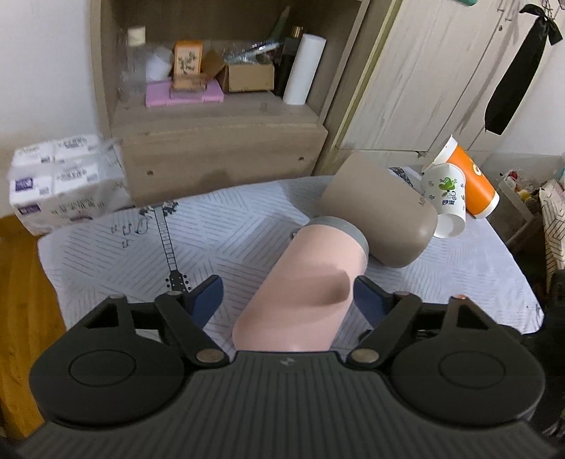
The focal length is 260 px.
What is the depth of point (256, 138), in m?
0.523
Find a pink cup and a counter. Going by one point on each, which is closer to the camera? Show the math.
Pink cup: pixel (303, 286), depth ≈ 14.6 cm
Counter: pixel (106, 254), depth ≈ 17.4 cm
Compare the depths: 14.6 < 17.4
Closer: pink cup
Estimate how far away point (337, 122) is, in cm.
56.5
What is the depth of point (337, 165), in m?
0.644
